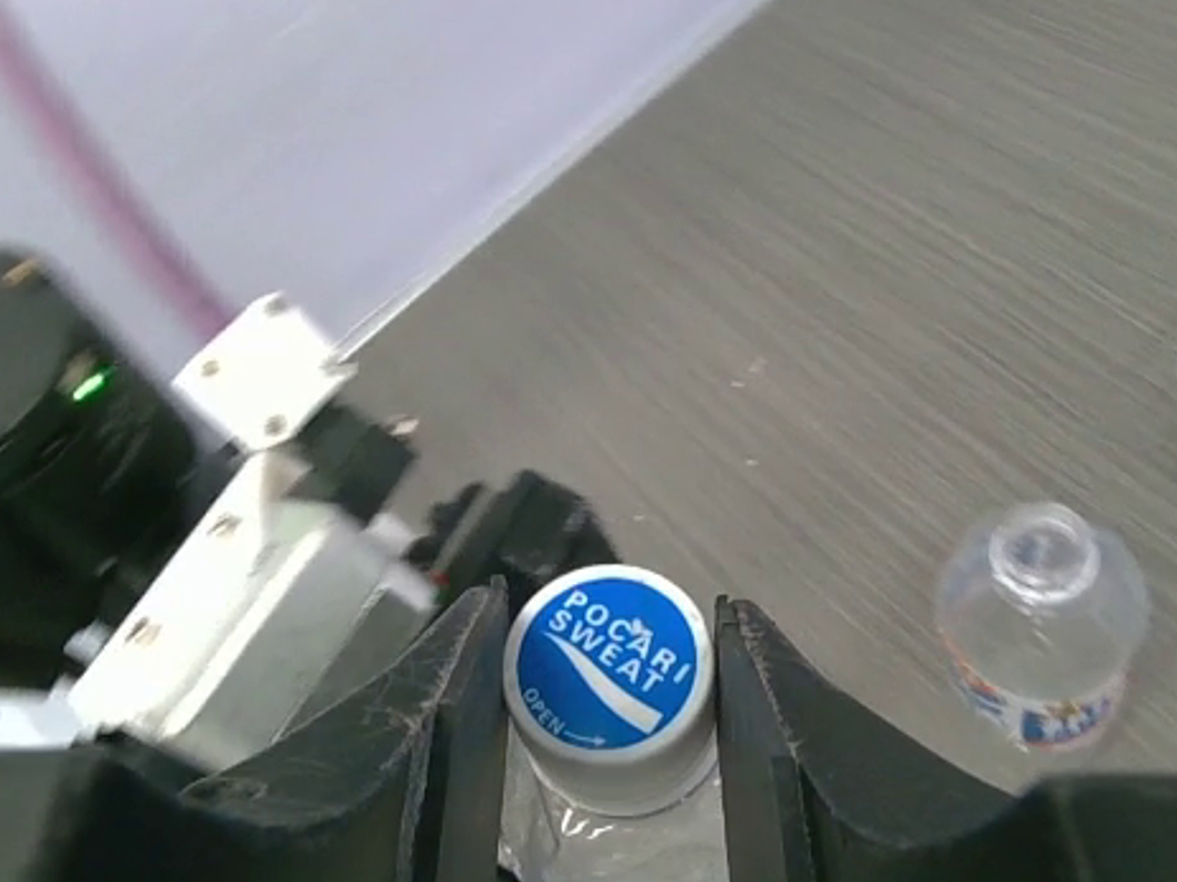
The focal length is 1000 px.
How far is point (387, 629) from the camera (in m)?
0.157
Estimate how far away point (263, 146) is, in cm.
66.6
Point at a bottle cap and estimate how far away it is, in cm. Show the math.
Position in the image: (608, 657)
Opposite edges: (606, 565), (612, 814)
Apparent size = sqrt((612 - 606)**2 + (814 - 565)**2) = 249 px
Physical size ~ 3.6 cm
Depth = focal length * physical size / apparent size = 1000 * 3.6 / 249 = 14.5 cm
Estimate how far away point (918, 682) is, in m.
0.492
